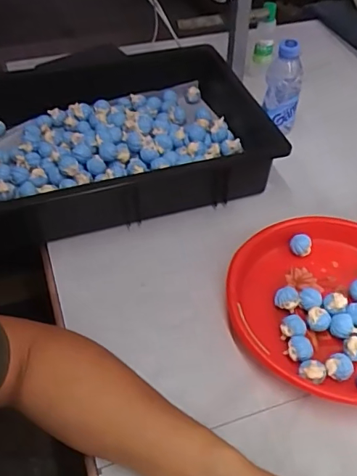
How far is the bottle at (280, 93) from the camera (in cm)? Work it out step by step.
Endpoints: (293, 39), (280, 130)
True span ≈ 14.8 cm
Apparent span = sqrt((293 - 280)^2 + (130 - 39)^2) = 92 px
Focal length ≈ 470 px
Depth = focal length * true span / apparent span = 470 * 14.8 / 92 = 75.6 cm
